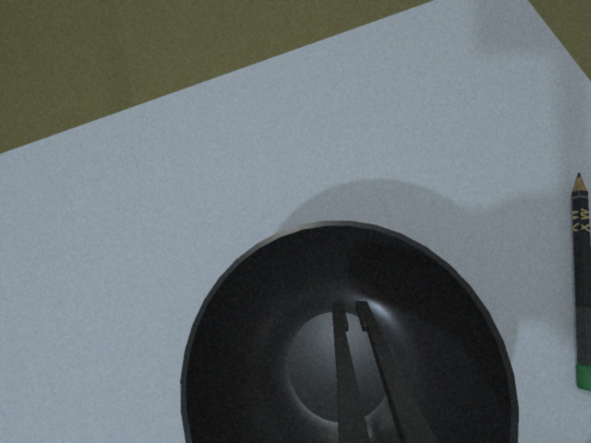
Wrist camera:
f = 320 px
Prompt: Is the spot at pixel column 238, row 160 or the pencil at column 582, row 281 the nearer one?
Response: The pencil at column 582, row 281

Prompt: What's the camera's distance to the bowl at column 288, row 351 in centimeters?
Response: 20.1 centimetres

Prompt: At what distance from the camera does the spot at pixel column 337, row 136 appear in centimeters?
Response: 24.7 centimetres

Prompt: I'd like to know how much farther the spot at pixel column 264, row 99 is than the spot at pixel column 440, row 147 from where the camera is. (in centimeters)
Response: 3.5 centimetres

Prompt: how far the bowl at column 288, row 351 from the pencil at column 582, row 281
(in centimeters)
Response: 17.8 centimetres

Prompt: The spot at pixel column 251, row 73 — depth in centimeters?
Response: 27.7 centimetres

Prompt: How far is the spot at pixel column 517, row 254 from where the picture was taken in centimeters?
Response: 20.2 centimetres

